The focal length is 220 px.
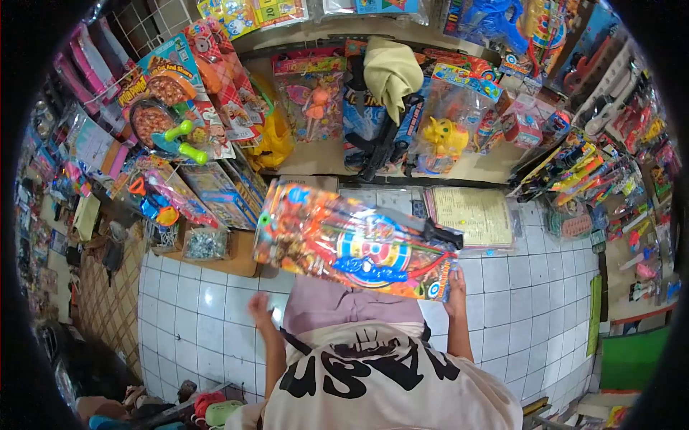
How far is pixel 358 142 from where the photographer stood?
0.758 m

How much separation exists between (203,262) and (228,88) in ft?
2.890

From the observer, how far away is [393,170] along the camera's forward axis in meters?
0.957

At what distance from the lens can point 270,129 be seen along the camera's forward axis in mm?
729

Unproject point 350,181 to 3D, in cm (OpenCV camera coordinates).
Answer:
(-0.1, -22.1, 118.1)

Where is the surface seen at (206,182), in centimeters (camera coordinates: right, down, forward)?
(-42.8, -11.8, 54.6)

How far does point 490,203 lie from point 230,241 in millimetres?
1425

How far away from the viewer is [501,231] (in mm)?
1060

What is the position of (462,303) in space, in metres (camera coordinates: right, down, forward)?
(0.269, 0.196, 0.456)

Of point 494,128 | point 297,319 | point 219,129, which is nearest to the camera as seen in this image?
point 219,129

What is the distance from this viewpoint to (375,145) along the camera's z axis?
29.15 inches

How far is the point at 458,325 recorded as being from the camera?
0.433m

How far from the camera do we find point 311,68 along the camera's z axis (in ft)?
1.533

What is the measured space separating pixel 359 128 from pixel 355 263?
1.562ft

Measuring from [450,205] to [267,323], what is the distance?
3.499 feet

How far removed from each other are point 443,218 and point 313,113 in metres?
0.835

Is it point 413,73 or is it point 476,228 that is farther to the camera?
point 476,228

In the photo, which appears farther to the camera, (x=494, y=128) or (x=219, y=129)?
(x=494, y=128)

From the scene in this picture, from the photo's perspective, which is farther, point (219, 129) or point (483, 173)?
point (483, 173)

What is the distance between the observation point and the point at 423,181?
1.118m

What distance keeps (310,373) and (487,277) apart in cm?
113.2

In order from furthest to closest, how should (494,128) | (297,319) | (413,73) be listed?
1. (494,128)
2. (297,319)
3. (413,73)

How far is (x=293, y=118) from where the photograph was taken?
650mm
